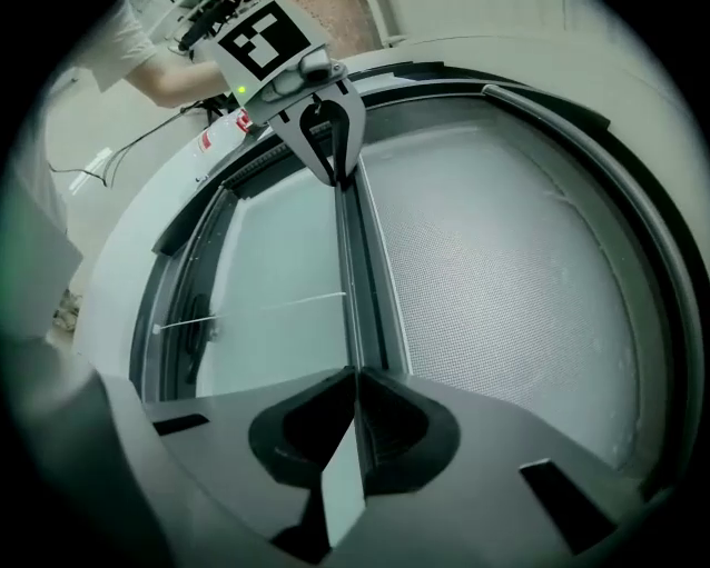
the depth at the spot at pixel column 412, row 240 in centimeters? Number only.
21.2

Need the farther of the spot at pixel column 500, row 382 and the spot at pixel column 476, row 280 from the camera.
spot at pixel column 476, row 280

Where along the depth axis is the spot at pixel column 291, row 275, counting from the camera in centimeters? Number only.
25.7

Based on this photo, what's the distance between the spot at pixel column 407, row 198 and the spot at pixel column 500, row 382 in centimeters? Number only.
27.2

